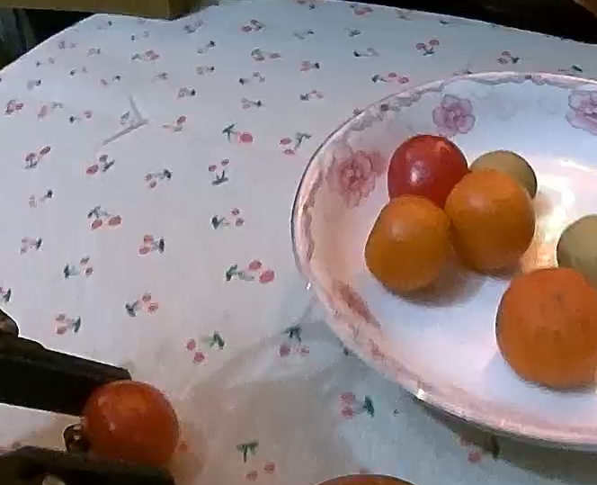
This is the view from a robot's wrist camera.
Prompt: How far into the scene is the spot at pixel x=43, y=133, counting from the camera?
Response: approx. 34.9 cm

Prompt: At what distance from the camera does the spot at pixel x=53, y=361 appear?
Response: approx. 17.4 cm

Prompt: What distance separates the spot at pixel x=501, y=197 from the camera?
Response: approx. 21.2 cm

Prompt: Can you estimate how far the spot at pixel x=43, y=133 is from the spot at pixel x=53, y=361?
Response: approx. 21.2 cm

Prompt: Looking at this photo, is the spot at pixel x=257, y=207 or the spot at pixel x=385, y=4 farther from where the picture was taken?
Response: the spot at pixel x=385, y=4

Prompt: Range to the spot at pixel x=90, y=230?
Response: approx. 28.3 cm

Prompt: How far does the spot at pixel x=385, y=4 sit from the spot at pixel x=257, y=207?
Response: approx. 26.5 cm

